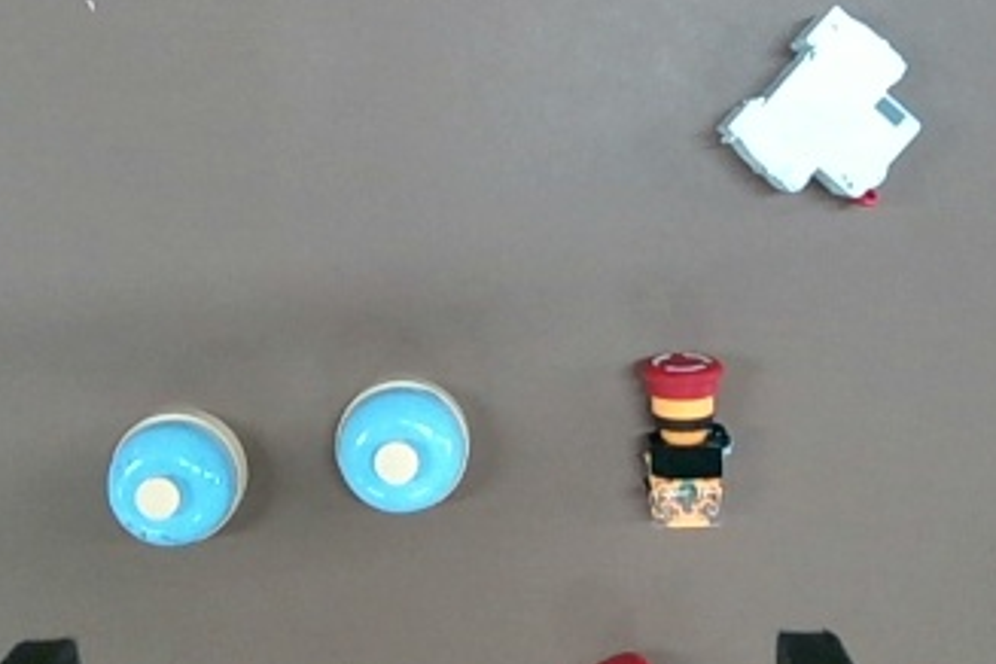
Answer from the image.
Query: Set the gripper width for the light blue dome-shaped bell at (400, 434): how wide is it in centimetres? Answer in JSON.
Result: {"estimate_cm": 6.0}
Query: camera to the light blue dome-shaped bell at (400, 434) distance pls
I need it in centimetres. Answer in JSON.
Result: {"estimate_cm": 53.4}
